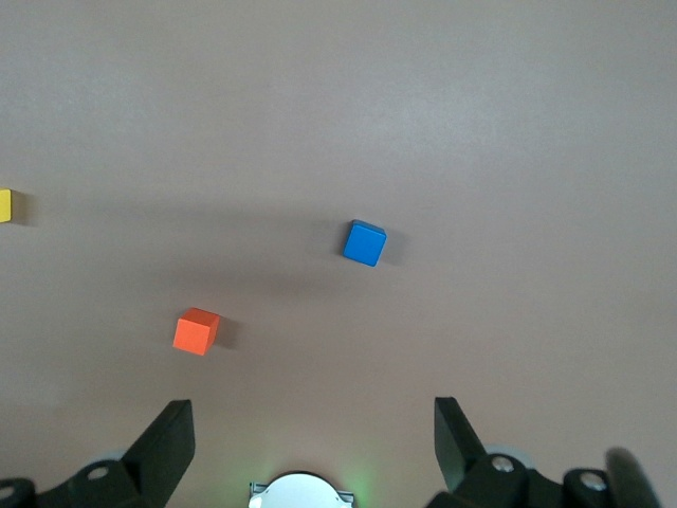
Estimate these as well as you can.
| range to the blue block from gripper tips | 0.422 m. |
